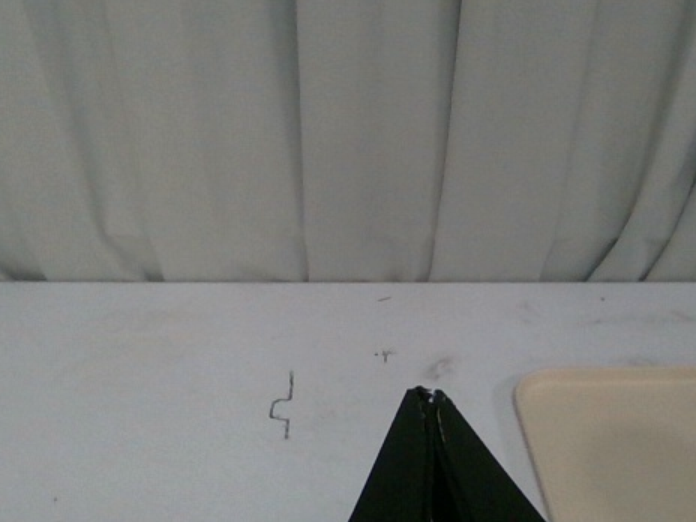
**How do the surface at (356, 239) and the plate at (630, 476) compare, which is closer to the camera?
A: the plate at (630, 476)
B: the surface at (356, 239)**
A

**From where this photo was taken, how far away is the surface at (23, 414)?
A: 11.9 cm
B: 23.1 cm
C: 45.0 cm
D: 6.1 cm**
C

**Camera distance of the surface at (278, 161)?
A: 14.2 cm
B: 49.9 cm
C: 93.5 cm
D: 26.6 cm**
B

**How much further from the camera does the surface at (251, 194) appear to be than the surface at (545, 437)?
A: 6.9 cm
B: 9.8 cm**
B

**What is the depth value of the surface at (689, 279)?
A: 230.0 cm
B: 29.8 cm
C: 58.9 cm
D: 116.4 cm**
C

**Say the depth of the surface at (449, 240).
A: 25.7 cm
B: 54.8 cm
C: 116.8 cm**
B

